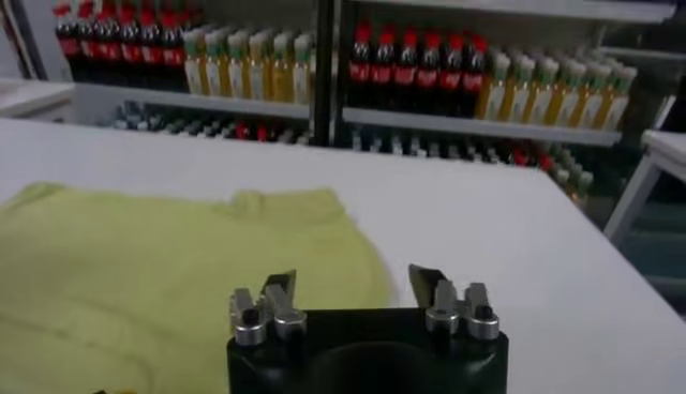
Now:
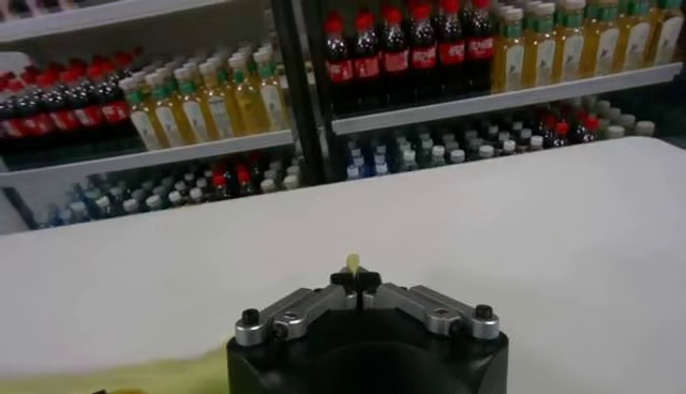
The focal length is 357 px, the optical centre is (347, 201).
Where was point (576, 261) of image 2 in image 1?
[449, 220]
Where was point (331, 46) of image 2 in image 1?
[357, 49]
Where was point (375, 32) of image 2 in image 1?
[394, 48]
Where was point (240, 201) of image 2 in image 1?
[265, 146]
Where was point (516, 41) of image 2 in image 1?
[500, 83]
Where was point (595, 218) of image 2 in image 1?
[474, 204]
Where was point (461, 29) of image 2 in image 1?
[460, 63]
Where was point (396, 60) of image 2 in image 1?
[404, 74]
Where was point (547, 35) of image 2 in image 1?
[524, 85]
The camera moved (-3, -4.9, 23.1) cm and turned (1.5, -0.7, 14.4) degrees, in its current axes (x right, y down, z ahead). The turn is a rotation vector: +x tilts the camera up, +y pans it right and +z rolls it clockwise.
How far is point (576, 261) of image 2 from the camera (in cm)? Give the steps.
Match in image 1: (449, 220)
Lens distortion: small
Corrected for the turn = (449, 220) rotated by (-1.5, 0.7, -14.4) degrees = (456, 203)
Disparity in x = 456 - 576 = -120 px
Pixels from centre = 456 - 347 = 109 px
Depth = (focal length × move right - pixels from centre × move ahead) / disparity = (357 × (-3) - 109 × 23.1) / (-120) = (-1071 - 2517.9) / (-120) = -3588.9 / (-120) = 29.9 cm
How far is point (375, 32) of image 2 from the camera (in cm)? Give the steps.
Match in image 1: (394, 48)
Lens distortion: small
Corrected for the turn = (394, 48) rotated by (-1.5, 0.7, -14.4) degrees = (360, 51)
Disparity in y = 51 - 32 = 19 px
Pixels from centre = 51 - 201 = -150 px
Depth = (focal length × move down - pixels from centre × move ahead) / disparity = (357 × (-4.9) - (-150) × 23.1) / 19 = (-1749.3 - (-3465)) / 19 = 1715.7 / 19 = 90.3 cm
